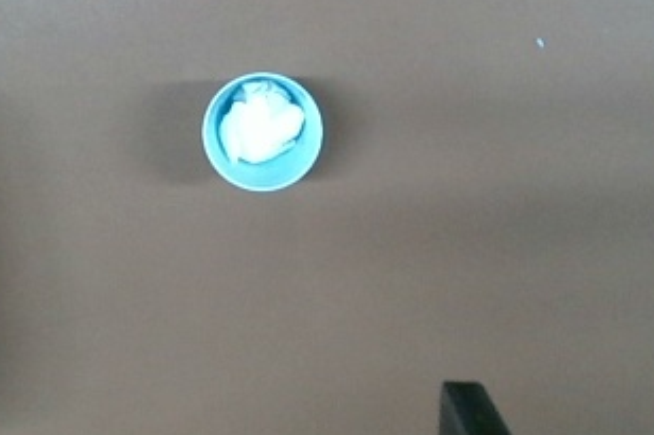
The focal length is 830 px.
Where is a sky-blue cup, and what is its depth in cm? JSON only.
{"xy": [274, 175], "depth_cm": 56.4}
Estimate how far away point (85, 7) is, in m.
0.60
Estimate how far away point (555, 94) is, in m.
0.61
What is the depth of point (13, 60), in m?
0.61
